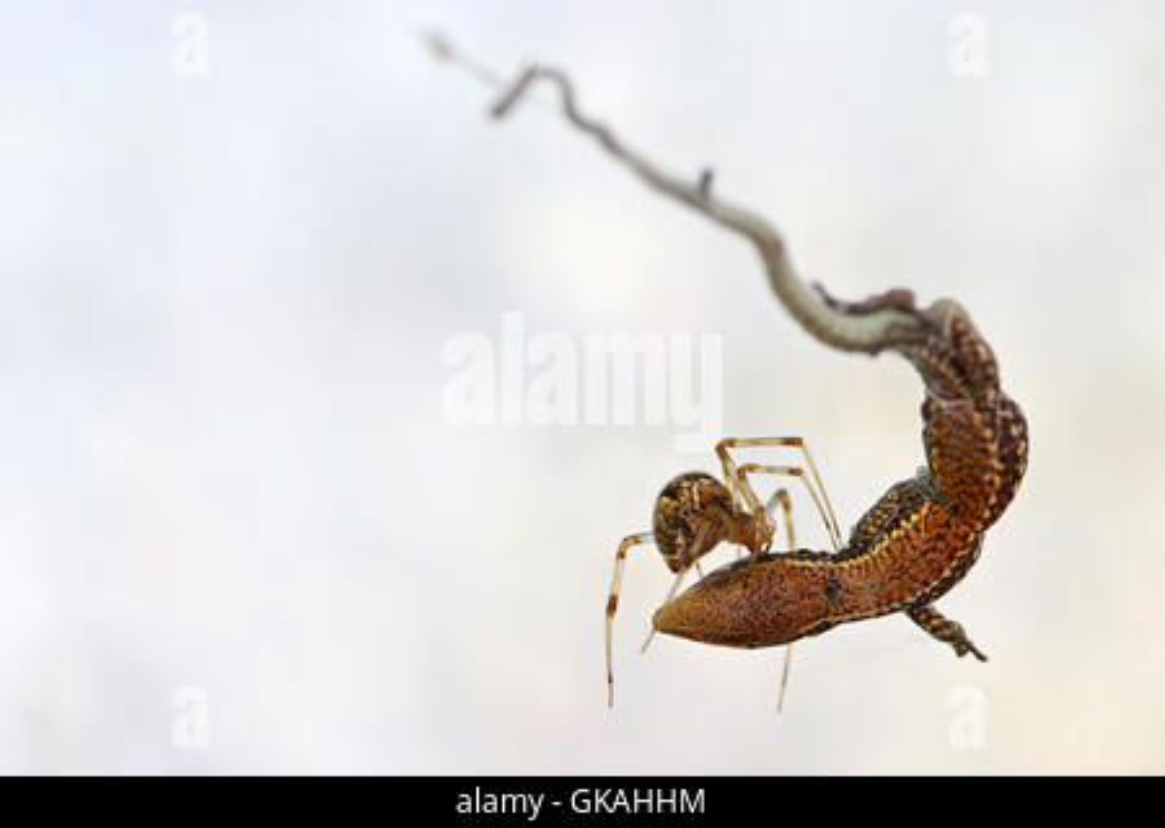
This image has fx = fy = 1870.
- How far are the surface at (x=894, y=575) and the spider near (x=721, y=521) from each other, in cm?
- Straight line: 1.1 cm.
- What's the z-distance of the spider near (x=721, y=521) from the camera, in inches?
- The depth is 3.5 in.
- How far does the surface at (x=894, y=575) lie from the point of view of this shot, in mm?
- It's roughly 79 mm from the lens.
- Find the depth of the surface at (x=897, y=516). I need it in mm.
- 79 mm.
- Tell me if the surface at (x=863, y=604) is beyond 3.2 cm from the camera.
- yes
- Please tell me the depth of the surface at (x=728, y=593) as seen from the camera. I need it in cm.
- 8.0 cm.
